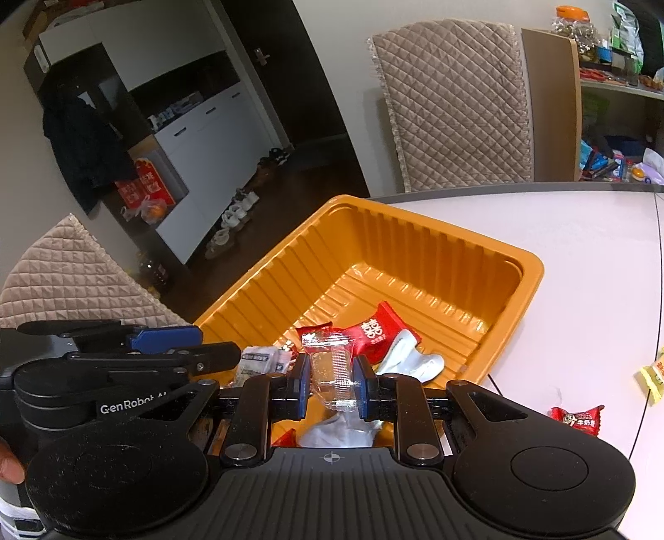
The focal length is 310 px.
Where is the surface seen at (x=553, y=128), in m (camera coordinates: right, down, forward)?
(0.672, -0.483, 0.668)

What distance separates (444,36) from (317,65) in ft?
6.512

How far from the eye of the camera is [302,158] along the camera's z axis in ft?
8.555

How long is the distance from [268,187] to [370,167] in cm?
140.2

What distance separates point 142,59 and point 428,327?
91.95 inches

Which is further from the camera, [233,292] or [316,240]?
[316,240]

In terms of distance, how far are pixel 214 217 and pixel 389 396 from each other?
7.455 ft

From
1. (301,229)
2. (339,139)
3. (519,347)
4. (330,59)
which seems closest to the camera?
(519,347)

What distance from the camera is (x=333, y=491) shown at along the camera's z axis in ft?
0.154

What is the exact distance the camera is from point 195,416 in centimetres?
6.9

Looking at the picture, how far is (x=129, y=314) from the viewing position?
0.654 m

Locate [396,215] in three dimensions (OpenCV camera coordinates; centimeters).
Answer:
(5.5, -6.1, 25.7)

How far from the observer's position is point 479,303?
0.750 feet

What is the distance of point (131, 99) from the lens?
136.8 centimetres

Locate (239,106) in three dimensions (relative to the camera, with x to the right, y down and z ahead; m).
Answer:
(-0.806, -1.566, 2.267)

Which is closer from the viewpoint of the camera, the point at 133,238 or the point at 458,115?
the point at 458,115

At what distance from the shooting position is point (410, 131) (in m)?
0.832

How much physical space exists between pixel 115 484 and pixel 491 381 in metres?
0.231

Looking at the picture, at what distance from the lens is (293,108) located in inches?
99.87

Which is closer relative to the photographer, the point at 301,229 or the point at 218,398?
the point at 218,398

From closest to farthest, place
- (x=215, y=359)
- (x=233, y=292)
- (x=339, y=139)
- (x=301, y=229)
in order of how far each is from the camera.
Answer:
(x=215, y=359), (x=233, y=292), (x=301, y=229), (x=339, y=139)

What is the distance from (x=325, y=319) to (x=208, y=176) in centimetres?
214.3

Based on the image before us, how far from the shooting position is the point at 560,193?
29.7 cm
